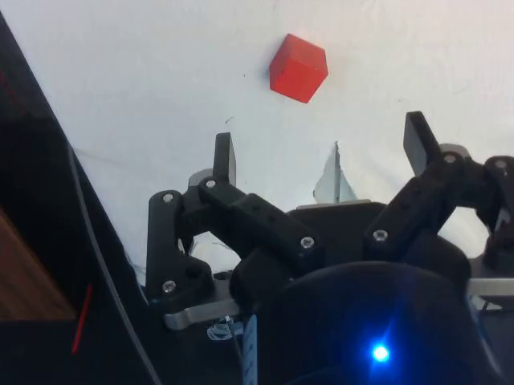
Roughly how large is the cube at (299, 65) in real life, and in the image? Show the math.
Actual size ≈ 6.6 cm
Edge pixels: (285, 96), (311, 43)
Size in pixels = √((311 - 285)² + (96 - 43)²) = 59 px
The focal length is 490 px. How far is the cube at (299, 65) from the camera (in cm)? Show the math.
Depth = focal length · actual size / size in pixels = 490 · 6.6 / 59 = 54.8 cm
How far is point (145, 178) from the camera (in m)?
0.748
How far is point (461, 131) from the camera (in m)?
0.669
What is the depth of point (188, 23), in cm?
55.4
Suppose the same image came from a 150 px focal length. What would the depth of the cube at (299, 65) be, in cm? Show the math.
Depth = focal length · actual size / size in pixels = 150 · 6.6 / 59 = 16.8 cm
